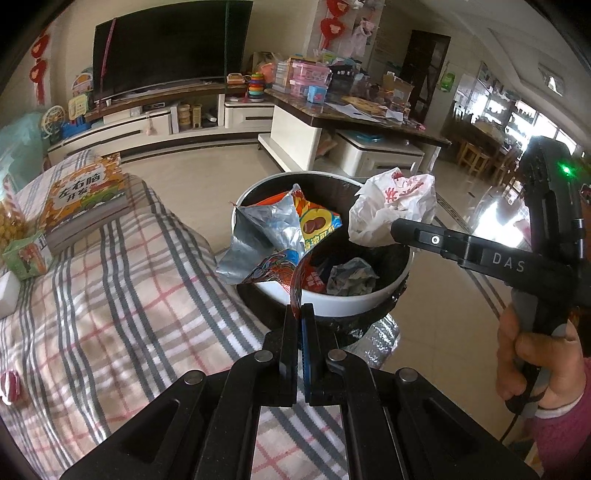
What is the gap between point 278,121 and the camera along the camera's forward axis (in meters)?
1.201

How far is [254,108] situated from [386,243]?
1.594 meters

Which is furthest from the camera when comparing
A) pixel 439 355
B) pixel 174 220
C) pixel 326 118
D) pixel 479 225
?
pixel 479 225

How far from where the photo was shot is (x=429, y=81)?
8.039 feet

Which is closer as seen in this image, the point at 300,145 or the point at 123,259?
the point at 123,259

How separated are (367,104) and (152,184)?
1.345m

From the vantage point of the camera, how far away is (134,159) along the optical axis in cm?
121.7

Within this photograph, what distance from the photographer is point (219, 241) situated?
0.888 metres

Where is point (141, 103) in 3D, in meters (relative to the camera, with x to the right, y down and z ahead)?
(-1.063, -1.015, 1.006)

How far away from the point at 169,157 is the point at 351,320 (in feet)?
5.256

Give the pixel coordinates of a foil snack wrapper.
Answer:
(273, 236)

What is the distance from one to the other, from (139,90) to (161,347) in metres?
1.857

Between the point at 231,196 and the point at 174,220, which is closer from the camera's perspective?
the point at 174,220

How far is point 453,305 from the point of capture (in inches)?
34.25

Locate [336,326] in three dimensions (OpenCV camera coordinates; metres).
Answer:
(0.032, 0.064, 0.190)

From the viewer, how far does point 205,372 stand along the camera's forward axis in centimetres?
13.7

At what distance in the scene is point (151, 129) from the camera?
1.156 meters

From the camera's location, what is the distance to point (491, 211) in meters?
1.792
